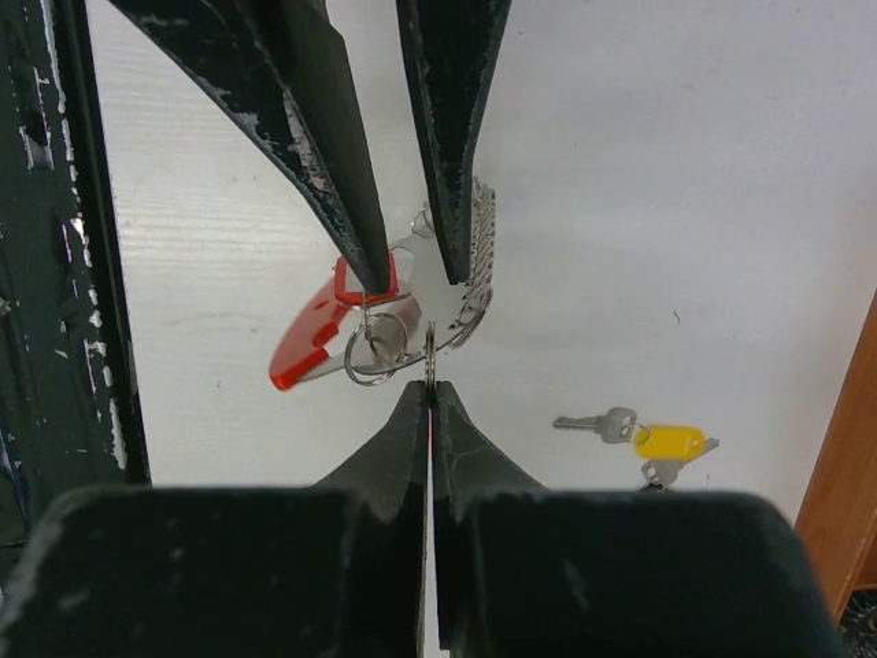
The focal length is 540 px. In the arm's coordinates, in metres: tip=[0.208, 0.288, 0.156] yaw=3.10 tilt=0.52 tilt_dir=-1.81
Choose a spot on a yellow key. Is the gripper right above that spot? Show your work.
Yellow key: pixel (655, 442)
Where the gripper would land: (403, 262)
Error right in the image: about 0.158 m
Error up in the image: about -0.121 m
Image right, in the arm's axes = (cos(yaw), sin(yaw)) = (cos(3.10), sin(3.10)) = (-0.999, 0.042)
Image up, in the arm's axes = (-sin(yaw), cos(yaw)) = (-0.042, -0.999)
Move = error right * image right + error up * image up = 0.158 * (-0.999, 0.042) + (-0.121) * (-0.042, -0.999) = (-0.153, 0.128) m
New position = tip + move = (0.208, 0.288) + (-0.153, 0.128) = (0.055, 0.416) m
Distance to move = sqrt((-0.153)^2 + 0.128^2) = 0.199 m
Lined up (within 0.02 m)? 0.199 >= 0.02, so no
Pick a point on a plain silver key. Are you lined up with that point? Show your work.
Plain silver key: pixel (613, 425)
Where the gripper would land: (403, 262)
Error right in the image: about 0.130 m
Error up in the image: about -0.108 m
Image right, in the arm's axes = (cos(yaw), sin(yaw)) = (cos(3.10), sin(3.10)) = (-0.999, 0.042)
Image up, in the arm's axes = (-sin(yaw), cos(yaw)) = (-0.042, -0.999)
Move = error right * image right + error up * image up = 0.130 * (-0.999, 0.042) + (-0.108) * (-0.042, -0.999) = (-0.125, 0.113) m
New position = tip + move = (0.208, 0.288) + (-0.125, 0.113) = (0.083, 0.401) m
Distance to move = sqrt((-0.125)^2 + 0.113^2) = 0.169 m
Lined up (within 0.02 m)? 0.169 >= 0.02, so no
